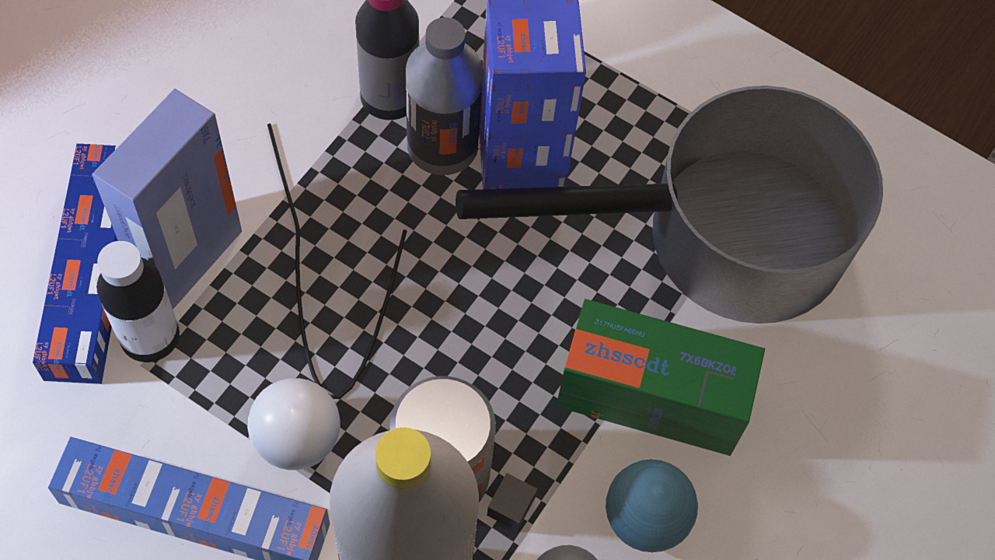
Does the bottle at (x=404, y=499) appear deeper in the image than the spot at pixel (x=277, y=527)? no
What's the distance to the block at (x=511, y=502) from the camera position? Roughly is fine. roughly 107 cm
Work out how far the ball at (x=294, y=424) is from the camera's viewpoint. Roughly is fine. roughly 105 cm
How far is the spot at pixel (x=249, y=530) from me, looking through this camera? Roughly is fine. roughly 104 cm
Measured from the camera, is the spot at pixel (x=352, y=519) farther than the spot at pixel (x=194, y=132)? no
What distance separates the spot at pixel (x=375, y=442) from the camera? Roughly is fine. roughly 84 cm
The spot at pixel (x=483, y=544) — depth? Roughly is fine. roughly 108 cm
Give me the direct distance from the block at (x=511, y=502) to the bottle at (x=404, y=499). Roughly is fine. roughly 29 cm
